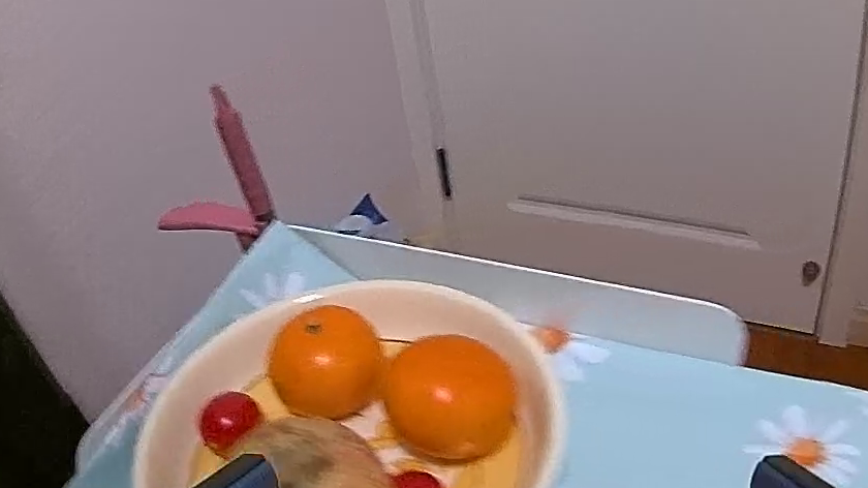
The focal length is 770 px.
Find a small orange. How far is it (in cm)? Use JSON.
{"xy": [448, 389], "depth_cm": 32.9}
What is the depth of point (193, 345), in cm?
38.3
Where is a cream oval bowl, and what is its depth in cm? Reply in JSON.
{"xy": [408, 310], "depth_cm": 40.8}
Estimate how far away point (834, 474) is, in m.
0.33
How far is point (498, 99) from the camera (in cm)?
138.7
